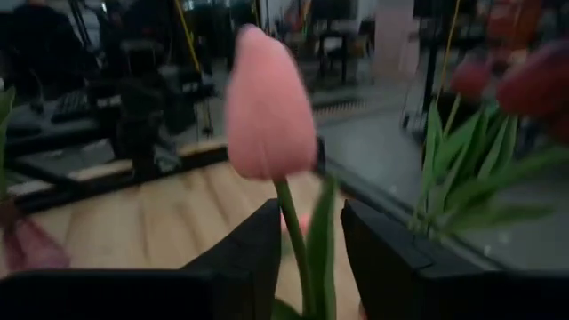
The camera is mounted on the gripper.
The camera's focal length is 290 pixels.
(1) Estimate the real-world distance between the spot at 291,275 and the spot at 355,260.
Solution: 35.8 cm
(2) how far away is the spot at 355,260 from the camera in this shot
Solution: 9.3 cm
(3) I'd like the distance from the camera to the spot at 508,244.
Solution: 154.1 cm
